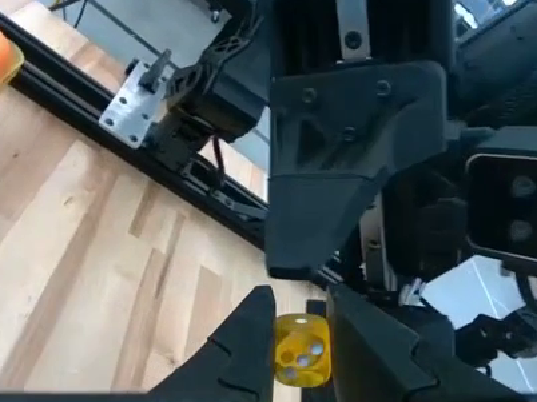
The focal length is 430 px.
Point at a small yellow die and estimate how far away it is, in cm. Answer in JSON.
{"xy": [302, 351], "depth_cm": 9.9}
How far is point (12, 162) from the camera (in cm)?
38.2
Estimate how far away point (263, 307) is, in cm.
9.0
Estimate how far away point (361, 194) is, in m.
0.124
